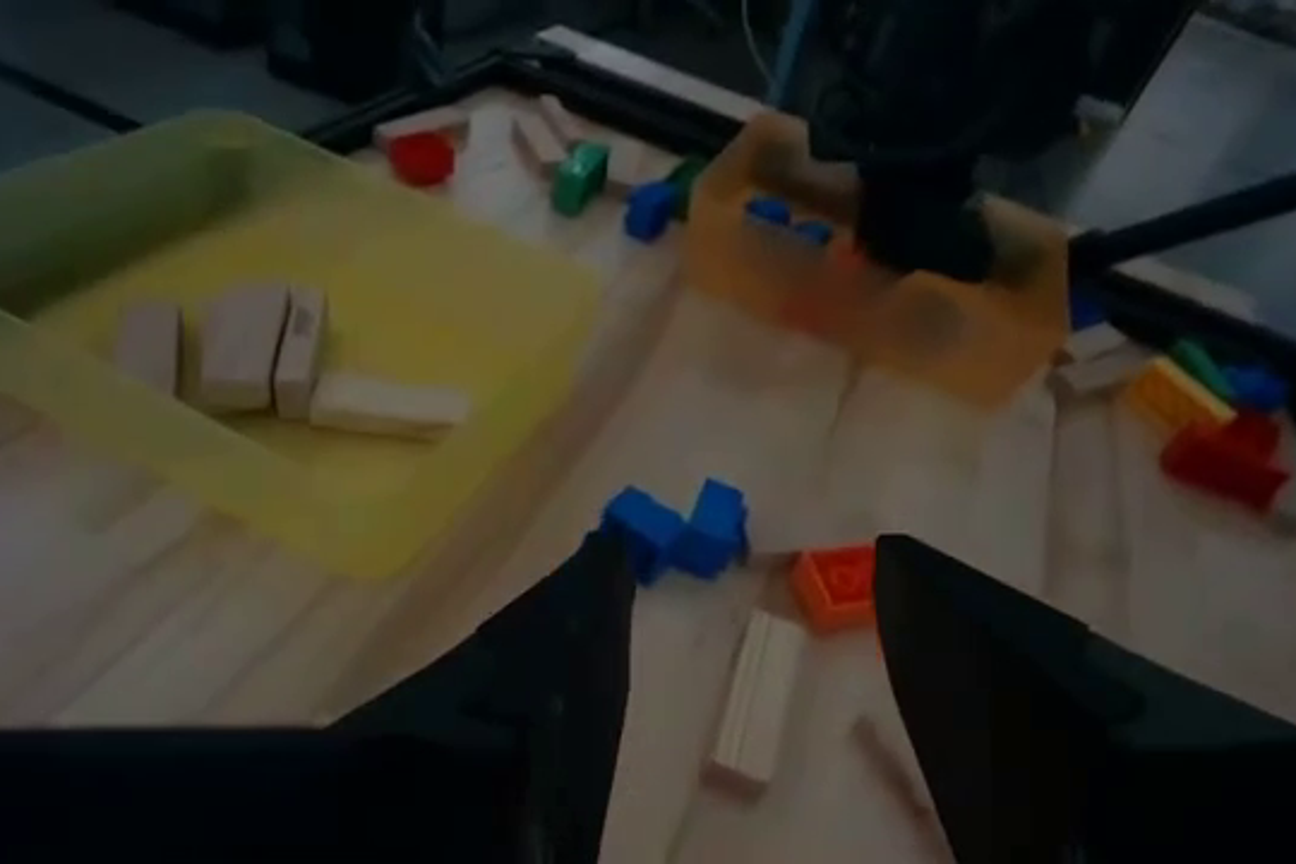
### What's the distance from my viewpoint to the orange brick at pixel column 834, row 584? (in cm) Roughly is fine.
approx. 35 cm

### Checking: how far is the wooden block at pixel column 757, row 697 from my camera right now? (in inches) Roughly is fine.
approx. 12 in

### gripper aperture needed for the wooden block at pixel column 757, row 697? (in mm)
approx. 24 mm

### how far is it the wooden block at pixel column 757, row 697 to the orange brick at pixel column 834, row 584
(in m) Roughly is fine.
approx. 0.07 m

